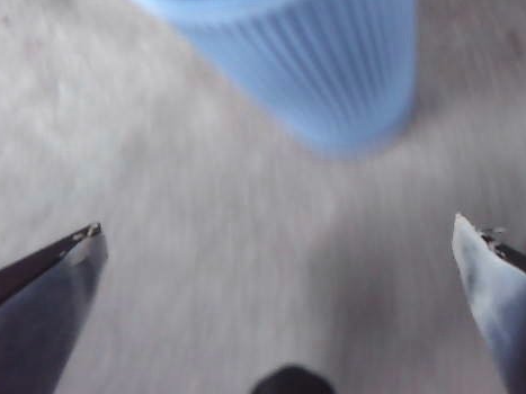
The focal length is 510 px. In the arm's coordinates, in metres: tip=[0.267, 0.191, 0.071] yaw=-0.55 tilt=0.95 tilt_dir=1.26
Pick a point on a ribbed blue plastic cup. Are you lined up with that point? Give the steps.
Ribbed blue plastic cup: at (327, 0)
Going straight down, the gripper lands at: (334, 295)
Offset right in the picture ≈ 0.021 m
Offset up in the picture ≈ 0.044 m
Picture right, in the arm's axes = (cos(yaw), sin(yaw)) = (cos(-0.55), sin(-0.55)) = (0.853, -0.523)
Picture up, in the arm's axes = (-sin(yaw), cos(yaw)) = (0.523, 0.853)
Move = offset right × picture right + offset up × picture up = 0.021 × (0.853, -0.523) + 0.044 × (0.523, 0.853) = (0.041, 0.027) m
New position = tip + move = (0.267, 0.191) + (0.041, 0.027) = (0.308, 0.218) m
Distance to move = √(0.041² + 0.027²) = 0.049 m
Lined up (within 0.02 m)? 0.049 ≥ 0.02, so no
